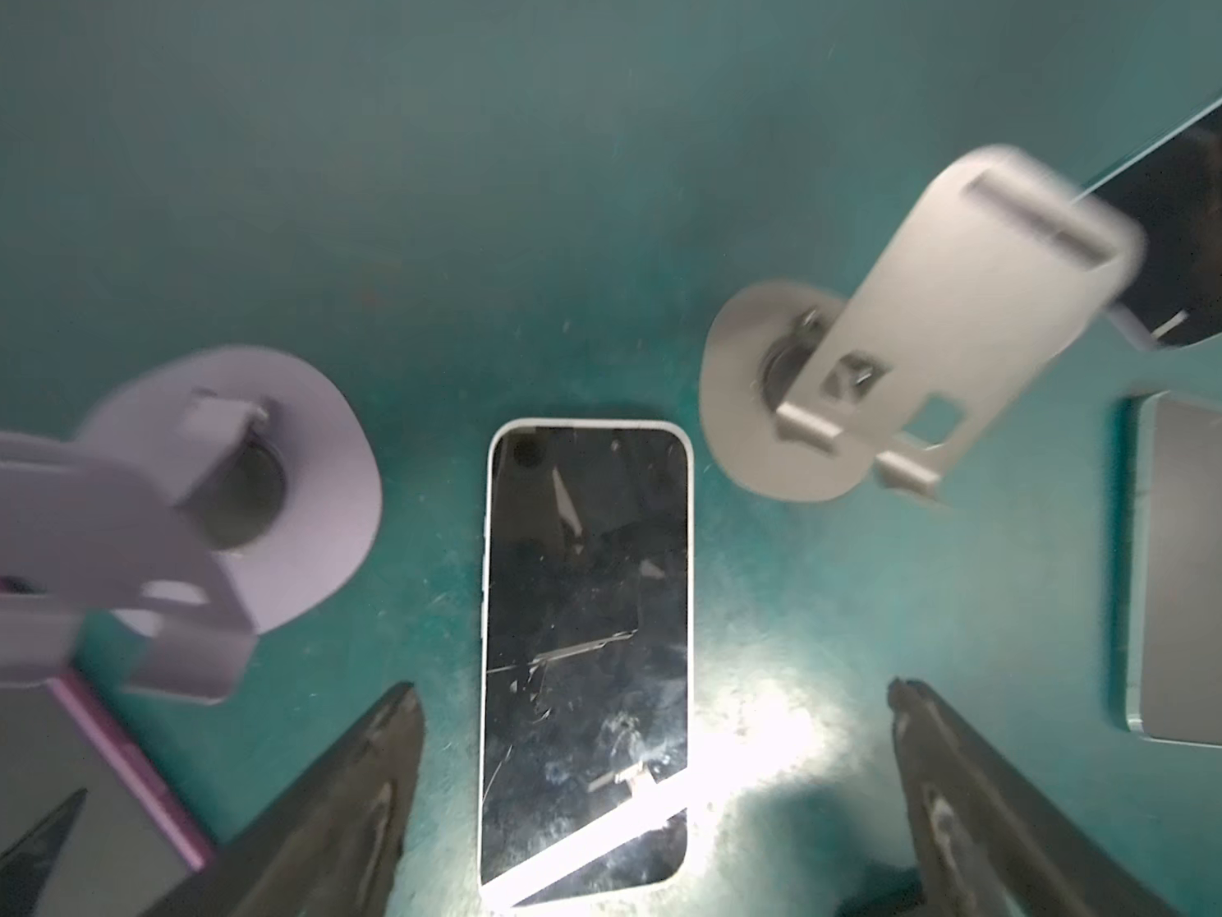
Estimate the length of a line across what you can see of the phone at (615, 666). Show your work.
Actual span ≈ 7.3 cm
Opposite edges: (483, 664), (690, 668)
Apparent span = √((690 - 483)² + (668 - 664)²) = 207 px
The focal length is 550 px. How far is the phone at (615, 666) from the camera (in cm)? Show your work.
Distance from the camera = focal length · actual span / apparent span = 550 · 7.3 / 207 = 19.4 cm
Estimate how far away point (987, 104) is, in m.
0.266
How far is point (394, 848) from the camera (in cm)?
8.5
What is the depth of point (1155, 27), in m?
0.299
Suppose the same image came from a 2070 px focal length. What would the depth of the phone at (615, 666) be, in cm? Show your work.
Distance from the camera = focal length · actual span / apparent span = 2070 · 7.3 / 207 = 73.0 cm
